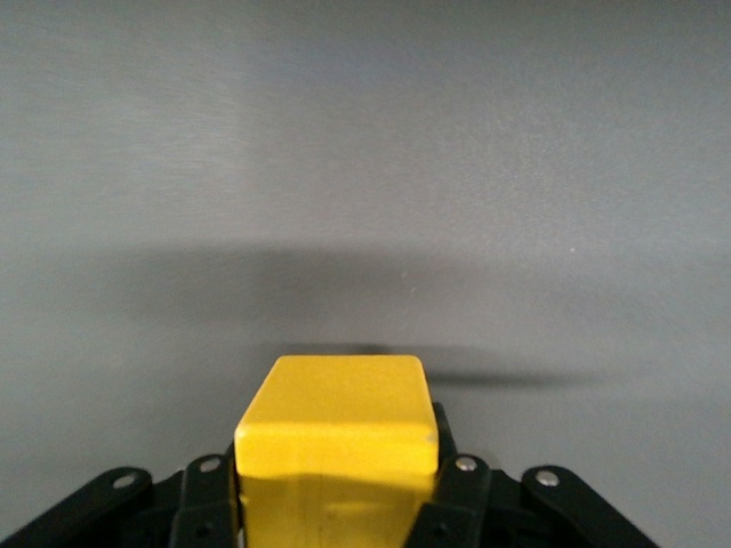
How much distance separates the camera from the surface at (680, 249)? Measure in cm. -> About 16.4 cm from the camera.
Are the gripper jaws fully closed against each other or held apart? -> They're held apart, with an object between them.
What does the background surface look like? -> It's a plain, smooth grey surface with some soft shadows on it.
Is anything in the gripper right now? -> Yes, a yellow block with rounded edges is between the black fingers.
